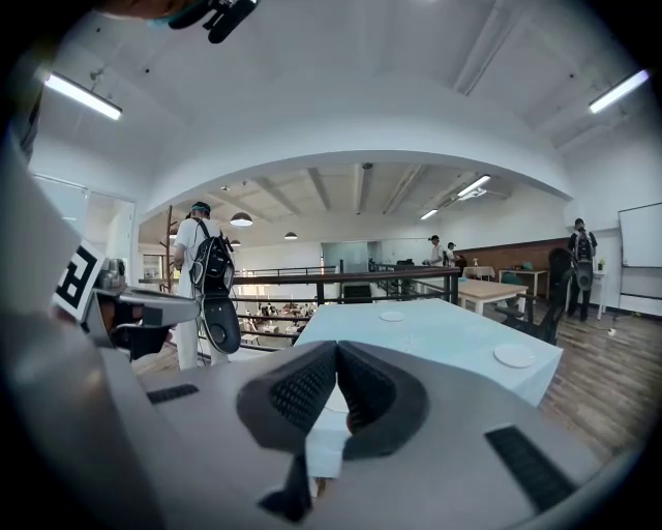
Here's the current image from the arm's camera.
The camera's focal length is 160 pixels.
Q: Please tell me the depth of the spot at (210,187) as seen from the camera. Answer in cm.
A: The camera is 158.7 cm from the spot at (210,187).
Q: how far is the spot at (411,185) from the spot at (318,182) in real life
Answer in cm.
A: Best guess: 292.7 cm.
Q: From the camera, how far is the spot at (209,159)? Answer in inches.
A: 56.2 in, roughly.
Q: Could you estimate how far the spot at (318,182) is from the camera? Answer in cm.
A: It's roughly 465.8 cm from the lens.
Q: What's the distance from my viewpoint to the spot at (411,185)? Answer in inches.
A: The camera is 168.9 in from the spot at (411,185).
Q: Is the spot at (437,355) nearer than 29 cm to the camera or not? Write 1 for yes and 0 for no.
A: 0
